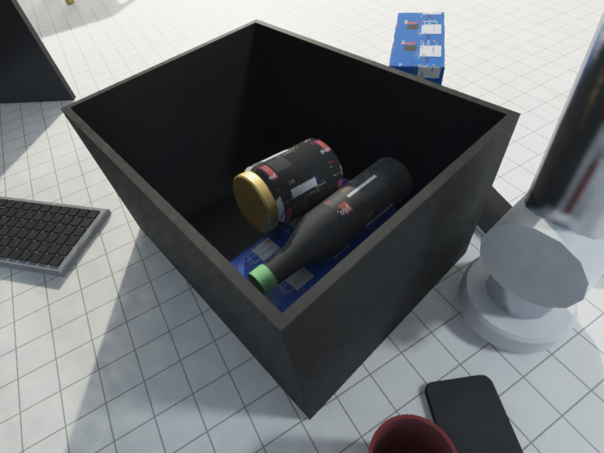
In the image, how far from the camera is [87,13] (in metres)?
1.30

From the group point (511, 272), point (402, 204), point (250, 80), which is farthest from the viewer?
point (250, 80)

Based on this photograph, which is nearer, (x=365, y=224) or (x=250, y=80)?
(x=365, y=224)

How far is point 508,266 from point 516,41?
776 mm

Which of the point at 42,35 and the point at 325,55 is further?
the point at 42,35

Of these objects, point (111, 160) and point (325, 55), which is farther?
point (325, 55)

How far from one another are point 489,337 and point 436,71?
12.33 inches

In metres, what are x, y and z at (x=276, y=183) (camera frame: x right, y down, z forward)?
(-0.029, -0.048, 0.423)

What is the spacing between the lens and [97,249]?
587 millimetres

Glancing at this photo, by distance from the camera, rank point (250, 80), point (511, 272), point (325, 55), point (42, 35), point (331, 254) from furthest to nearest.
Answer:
point (42, 35) → point (250, 80) → point (325, 55) → point (331, 254) → point (511, 272)

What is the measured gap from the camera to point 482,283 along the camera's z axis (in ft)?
1.46

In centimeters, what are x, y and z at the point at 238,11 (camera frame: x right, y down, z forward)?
(-20.1, -67.8, 117.8)

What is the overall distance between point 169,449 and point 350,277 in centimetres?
29.4

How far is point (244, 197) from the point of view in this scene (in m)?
0.45

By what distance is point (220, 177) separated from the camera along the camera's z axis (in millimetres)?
659

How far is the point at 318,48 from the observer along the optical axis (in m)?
0.48

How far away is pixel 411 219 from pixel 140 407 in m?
0.37

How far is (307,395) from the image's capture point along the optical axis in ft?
1.13

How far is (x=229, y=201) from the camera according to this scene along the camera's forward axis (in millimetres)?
622

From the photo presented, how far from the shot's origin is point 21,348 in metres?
0.49

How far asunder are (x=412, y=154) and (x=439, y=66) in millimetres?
104

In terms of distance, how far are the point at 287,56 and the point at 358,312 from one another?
39.5cm

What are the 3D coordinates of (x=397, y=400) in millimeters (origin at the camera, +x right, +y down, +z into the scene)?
(103, 188, 403)
